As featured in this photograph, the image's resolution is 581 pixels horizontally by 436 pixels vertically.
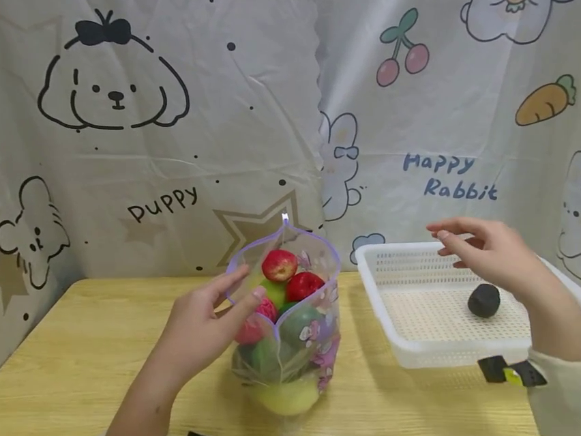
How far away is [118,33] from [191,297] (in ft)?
1.541

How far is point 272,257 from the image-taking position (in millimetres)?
494

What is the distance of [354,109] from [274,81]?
15.2 cm

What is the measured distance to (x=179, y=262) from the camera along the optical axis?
2.394 feet

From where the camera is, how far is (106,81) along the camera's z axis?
549 mm

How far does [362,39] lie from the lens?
0.552 m

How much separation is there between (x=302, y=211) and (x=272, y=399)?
0.363 meters

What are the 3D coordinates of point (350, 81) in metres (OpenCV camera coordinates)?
(0.105, -0.261, 0.580)

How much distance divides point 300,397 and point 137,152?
0.509 meters

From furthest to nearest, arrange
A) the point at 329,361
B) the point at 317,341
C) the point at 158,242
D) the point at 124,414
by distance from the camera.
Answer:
1. the point at 158,242
2. the point at 329,361
3. the point at 317,341
4. the point at 124,414

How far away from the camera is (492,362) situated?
1.197ft

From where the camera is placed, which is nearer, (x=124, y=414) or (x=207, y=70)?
(x=124, y=414)

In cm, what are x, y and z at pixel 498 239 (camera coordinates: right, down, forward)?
(21.8, 2.5, 35.1)

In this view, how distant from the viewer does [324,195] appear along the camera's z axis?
69.4 centimetres

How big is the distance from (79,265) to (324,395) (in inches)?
23.29

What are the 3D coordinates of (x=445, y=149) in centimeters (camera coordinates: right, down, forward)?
(31.6, -15.4, 67.9)

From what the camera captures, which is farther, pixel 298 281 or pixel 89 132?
pixel 89 132

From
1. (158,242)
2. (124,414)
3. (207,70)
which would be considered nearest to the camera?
(124,414)

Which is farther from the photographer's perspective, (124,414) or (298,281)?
(298,281)

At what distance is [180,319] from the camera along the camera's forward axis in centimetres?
31.7

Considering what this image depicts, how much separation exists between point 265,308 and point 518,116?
62.5cm

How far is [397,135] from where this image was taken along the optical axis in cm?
66.4

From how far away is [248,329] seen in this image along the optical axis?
0.435 m
